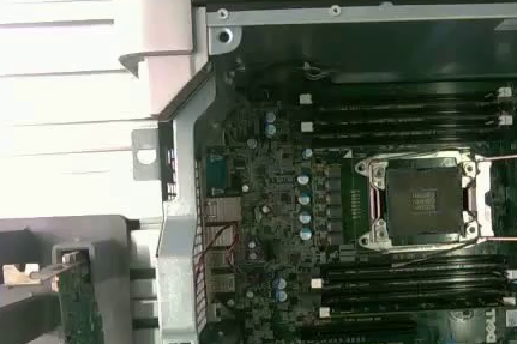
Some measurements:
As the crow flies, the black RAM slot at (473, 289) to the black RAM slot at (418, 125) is 13 centimeters.
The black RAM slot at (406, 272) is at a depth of 36 centimeters.
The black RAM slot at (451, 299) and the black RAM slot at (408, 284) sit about 4 centimeters from each other.
